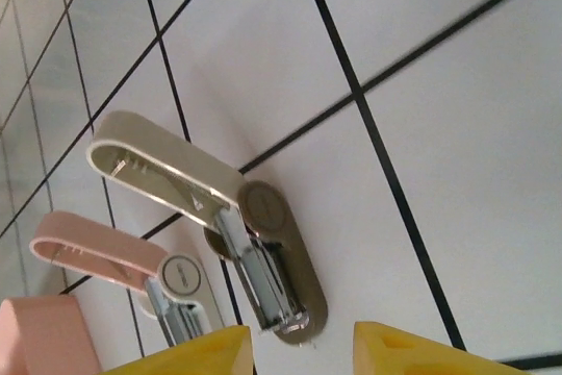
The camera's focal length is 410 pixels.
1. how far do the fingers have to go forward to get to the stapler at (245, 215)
67 millimeters
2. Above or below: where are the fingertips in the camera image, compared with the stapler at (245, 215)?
Below
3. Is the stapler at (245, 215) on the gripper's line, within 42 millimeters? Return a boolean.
True
